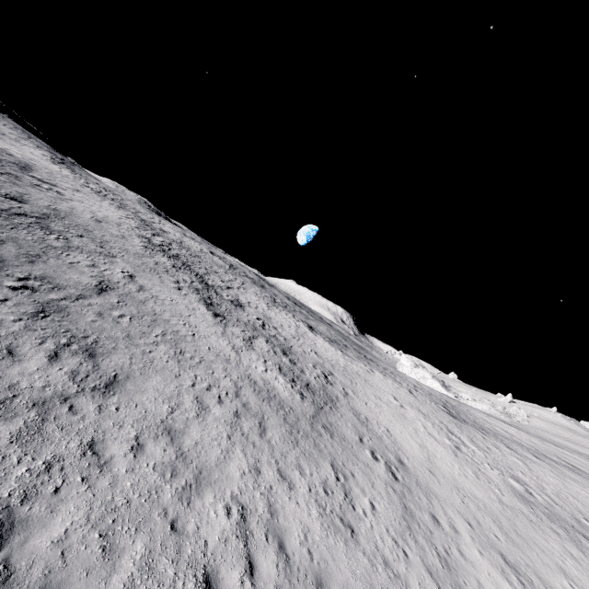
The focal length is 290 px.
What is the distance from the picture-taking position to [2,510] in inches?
213

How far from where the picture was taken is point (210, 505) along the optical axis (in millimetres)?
7707

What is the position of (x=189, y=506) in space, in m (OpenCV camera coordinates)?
(-2.64, 5.32, 7.39)

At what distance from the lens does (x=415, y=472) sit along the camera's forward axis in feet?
49.6

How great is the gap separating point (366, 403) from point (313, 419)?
303 inches

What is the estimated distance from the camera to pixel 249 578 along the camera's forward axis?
666cm

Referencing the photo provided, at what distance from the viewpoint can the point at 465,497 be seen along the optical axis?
1522 cm

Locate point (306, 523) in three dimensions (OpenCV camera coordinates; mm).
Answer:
(374, 6886, 8867)

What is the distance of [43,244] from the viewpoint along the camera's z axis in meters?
15.9

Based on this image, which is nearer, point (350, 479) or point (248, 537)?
point (248, 537)

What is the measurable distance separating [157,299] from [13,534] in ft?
45.4

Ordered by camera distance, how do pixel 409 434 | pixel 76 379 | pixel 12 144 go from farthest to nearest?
pixel 12 144
pixel 409 434
pixel 76 379

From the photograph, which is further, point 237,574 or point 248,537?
point 248,537

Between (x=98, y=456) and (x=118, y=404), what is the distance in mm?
1923

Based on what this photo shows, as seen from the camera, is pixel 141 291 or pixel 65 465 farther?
pixel 141 291

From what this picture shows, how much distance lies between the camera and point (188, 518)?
23.4 feet

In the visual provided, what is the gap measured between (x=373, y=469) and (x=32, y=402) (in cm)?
1295

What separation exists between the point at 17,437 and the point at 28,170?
36122 millimetres

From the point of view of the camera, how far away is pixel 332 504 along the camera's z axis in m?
10.1

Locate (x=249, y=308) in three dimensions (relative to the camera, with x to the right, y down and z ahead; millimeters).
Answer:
(-4547, 1453, 30000)

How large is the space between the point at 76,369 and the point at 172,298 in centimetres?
1057

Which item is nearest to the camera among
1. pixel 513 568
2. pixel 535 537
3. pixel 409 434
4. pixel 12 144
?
pixel 513 568

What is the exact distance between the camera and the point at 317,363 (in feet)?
79.2
